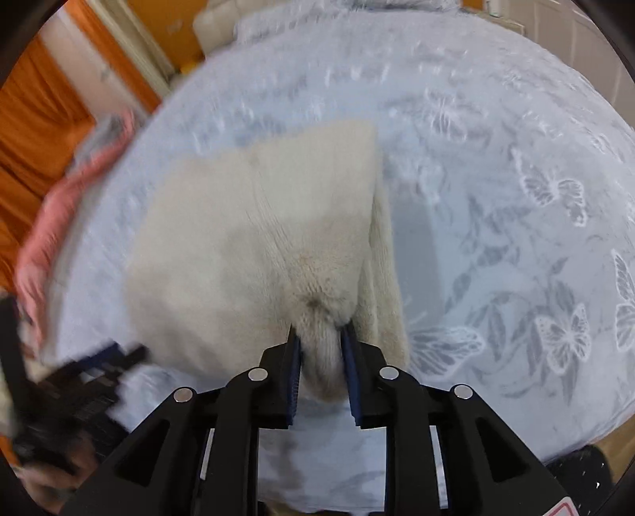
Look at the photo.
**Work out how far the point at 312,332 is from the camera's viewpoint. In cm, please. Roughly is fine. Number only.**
11

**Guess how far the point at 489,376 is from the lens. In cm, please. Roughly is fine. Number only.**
14

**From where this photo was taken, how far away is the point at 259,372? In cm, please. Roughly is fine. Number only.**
8

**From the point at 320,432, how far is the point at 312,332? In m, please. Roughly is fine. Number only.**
0.10

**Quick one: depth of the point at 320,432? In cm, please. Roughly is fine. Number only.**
16

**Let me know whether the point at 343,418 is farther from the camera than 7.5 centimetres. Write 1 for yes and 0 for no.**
1

